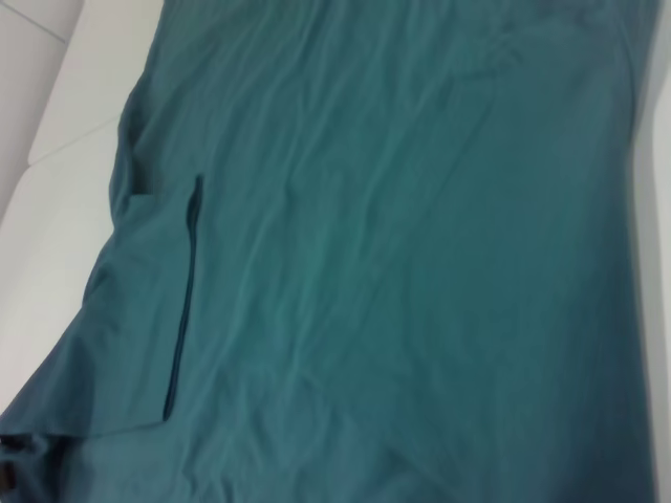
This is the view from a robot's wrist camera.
Prompt: Can you tell me whether point (x=445, y=155) or point (x=453, y=435) is closer to the camera?
A. point (x=453, y=435) B. point (x=445, y=155)
Response: A

Prompt: what depth is point (x=367, y=431) at
A. 28 cm B. 15 cm
Response: A

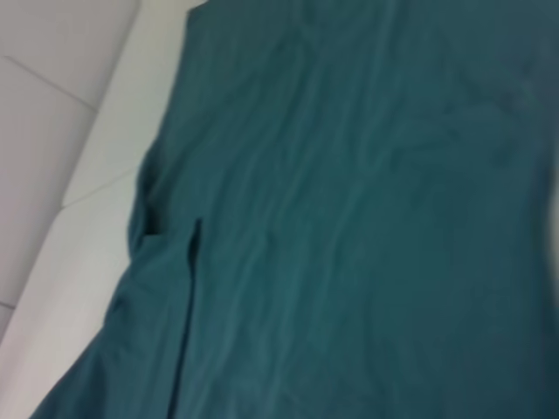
Prompt: Can you tell me whether point (x=306, y=131) or point (x=118, y=324) is closer to the camera?
A. point (x=118, y=324) B. point (x=306, y=131)
Response: B

Prompt: what depth is point (x=63, y=385) at
A. 49 cm B. 93 cm
Response: A

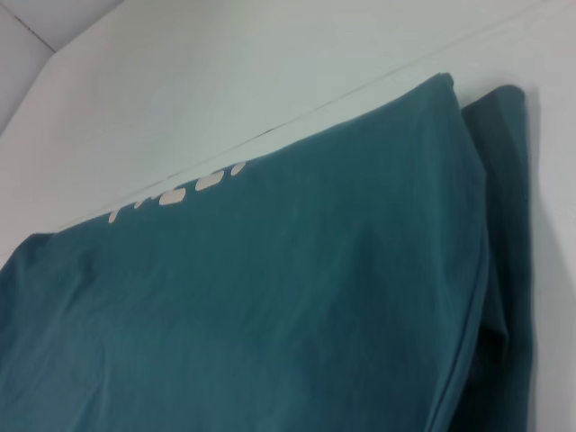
Prompt: Can you tell me whether point (x=22, y=413) or point (x=536, y=300) is closer to the camera?
A. point (x=536, y=300) B. point (x=22, y=413)
Response: A

Prompt: what depth is point (x=529, y=396) at
A. 21 cm B. 31 cm
Response: A

